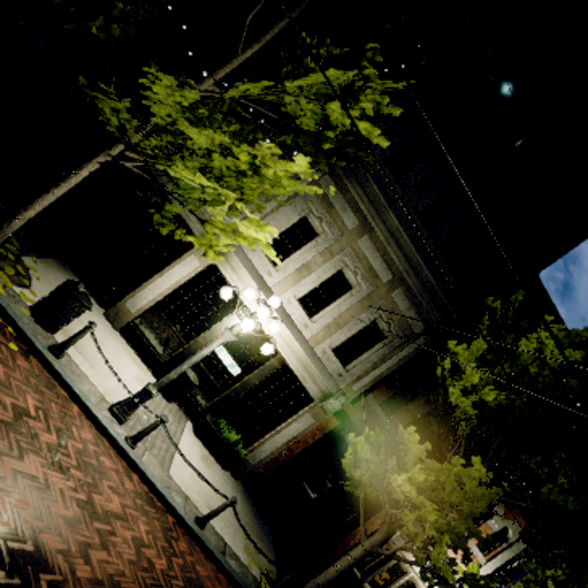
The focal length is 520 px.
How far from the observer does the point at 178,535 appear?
8480 millimetres

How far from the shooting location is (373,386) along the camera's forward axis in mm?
13695

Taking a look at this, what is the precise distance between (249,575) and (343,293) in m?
7.21

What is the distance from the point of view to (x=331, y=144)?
8.88m

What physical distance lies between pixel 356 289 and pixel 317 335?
1548 millimetres

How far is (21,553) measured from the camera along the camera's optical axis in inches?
200

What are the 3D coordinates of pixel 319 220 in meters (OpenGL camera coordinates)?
(0.65, 1.77, -13.40)

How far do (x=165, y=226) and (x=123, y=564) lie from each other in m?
4.99

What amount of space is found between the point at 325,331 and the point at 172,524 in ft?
21.1

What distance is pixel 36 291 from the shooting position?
10.1 m

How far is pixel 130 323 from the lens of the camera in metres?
13.0

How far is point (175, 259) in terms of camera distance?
13.4 meters

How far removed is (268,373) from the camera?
44.0 feet

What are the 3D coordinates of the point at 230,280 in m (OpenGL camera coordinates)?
(-1.57, 0.29, -13.07)

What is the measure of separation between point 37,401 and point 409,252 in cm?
925

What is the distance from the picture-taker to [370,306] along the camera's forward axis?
12.2m

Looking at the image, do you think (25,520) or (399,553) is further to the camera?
(399,553)

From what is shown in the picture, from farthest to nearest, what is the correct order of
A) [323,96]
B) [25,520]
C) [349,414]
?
[349,414] → [323,96] → [25,520]

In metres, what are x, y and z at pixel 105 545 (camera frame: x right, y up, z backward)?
(-2.48, -3.31, -6.45)

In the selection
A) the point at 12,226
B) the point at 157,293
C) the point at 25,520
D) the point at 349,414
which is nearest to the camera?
the point at 25,520

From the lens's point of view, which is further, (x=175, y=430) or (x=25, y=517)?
(x=175, y=430)

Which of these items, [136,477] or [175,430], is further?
[175,430]

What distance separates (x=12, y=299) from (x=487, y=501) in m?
9.08
